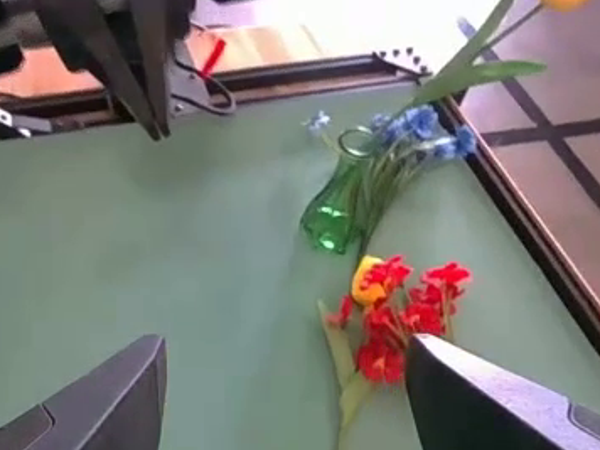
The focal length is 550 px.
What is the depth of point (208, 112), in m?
0.622
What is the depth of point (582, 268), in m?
1.658
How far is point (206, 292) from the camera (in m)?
0.530
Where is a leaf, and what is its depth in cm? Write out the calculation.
Pixel: (354, 393)
Edges: (341, 415), (365, 378)
Apparent size = √((365 − 341)² + (415 − 378)²) = 44 px
True size ≈ 4.0 cm
Depth = focal length × true size ÷ apparent size = 550 × 4.0 ÷ 44 = 50.0 cm
